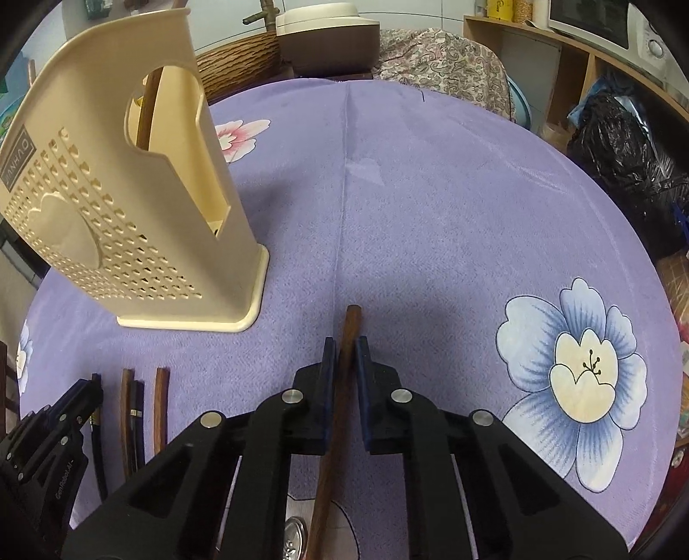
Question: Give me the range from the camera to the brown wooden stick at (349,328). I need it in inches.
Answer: 5.2 in

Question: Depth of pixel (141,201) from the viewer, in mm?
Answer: 63 mm

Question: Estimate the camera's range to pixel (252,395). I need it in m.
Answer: 0.119 m

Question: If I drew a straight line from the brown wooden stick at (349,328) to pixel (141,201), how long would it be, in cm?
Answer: 10.8 cm

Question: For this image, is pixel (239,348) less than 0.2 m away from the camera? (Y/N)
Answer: Y

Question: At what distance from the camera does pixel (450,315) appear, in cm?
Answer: 13.2 cm

